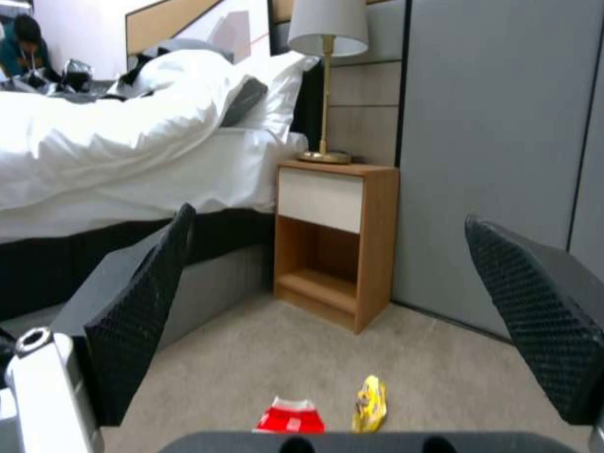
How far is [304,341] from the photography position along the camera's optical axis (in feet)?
3.355

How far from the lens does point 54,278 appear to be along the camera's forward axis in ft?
2.412

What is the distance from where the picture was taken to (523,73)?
3.169 feet

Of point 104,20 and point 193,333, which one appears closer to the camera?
point 193,333

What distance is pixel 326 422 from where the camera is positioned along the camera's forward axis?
739 mm

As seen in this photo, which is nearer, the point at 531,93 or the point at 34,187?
the point at 34,187

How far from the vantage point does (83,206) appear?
73.5 centimetres

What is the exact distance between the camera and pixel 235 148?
1.044 m

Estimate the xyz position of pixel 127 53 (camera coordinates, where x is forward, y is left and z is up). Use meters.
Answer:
(2.348, 1.274, 0.943)

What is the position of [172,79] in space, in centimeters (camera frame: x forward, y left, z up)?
(99.7, 40.1, 34.1)

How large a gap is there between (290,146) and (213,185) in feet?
1.129

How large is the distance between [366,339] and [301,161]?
20.33 inches

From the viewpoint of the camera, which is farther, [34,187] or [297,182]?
[297,182]

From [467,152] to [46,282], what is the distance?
4.009 ft

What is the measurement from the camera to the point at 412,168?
117.7 centimetres

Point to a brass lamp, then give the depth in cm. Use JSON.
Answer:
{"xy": [326, 79], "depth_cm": 118.3}

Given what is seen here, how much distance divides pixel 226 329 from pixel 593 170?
1162mm

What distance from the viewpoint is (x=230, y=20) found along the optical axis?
1.592 m
